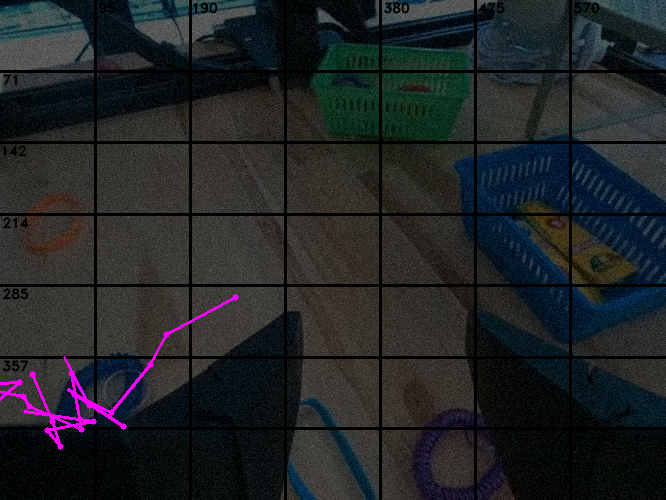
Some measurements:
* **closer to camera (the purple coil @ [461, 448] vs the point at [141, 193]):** the purple coil @ [461, 448]
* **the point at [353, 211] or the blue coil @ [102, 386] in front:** the blue coil @ [102, 386]
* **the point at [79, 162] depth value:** 45 cm
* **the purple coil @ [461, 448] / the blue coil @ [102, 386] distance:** 21 cm
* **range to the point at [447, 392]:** 27 cm
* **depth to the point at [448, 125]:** 44 cm
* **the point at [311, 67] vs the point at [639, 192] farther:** the point at [311, 67]
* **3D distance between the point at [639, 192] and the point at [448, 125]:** 19 cm
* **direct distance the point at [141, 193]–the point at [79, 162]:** 9 cm
